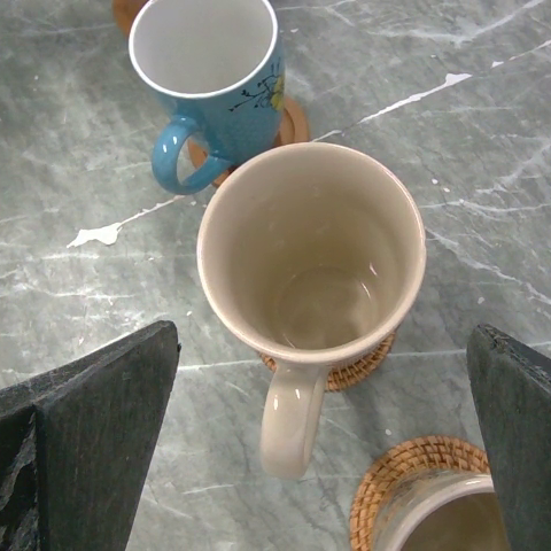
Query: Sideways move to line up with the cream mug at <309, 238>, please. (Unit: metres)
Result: 0.012 metres to the left
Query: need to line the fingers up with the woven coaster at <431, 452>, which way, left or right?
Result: right
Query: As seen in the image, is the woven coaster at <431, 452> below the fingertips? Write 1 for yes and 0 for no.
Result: 1
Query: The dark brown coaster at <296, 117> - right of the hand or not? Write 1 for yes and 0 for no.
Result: 0
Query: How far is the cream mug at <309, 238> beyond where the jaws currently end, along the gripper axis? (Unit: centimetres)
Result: approx. 11.3 centimetres
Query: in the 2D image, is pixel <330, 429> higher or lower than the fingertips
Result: lower
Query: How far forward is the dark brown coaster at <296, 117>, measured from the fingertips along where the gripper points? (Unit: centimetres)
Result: approx. 25.1 centimetres
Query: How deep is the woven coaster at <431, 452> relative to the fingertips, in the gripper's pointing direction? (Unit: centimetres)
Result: approx. 3.3 centimetres
